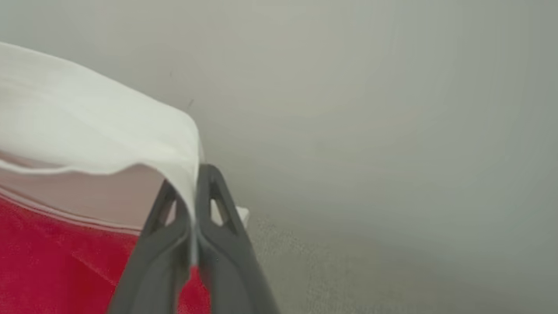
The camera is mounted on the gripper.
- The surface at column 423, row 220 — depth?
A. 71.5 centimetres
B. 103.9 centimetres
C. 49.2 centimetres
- C.
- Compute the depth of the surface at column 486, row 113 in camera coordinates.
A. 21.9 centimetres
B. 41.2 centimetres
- B.
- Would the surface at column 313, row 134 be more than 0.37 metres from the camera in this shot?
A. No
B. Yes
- B.
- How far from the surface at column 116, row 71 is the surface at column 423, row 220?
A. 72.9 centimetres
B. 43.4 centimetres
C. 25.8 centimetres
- B.
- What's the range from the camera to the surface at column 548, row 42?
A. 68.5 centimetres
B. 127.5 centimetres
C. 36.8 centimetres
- C.
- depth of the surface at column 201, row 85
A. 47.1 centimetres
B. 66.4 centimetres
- A.
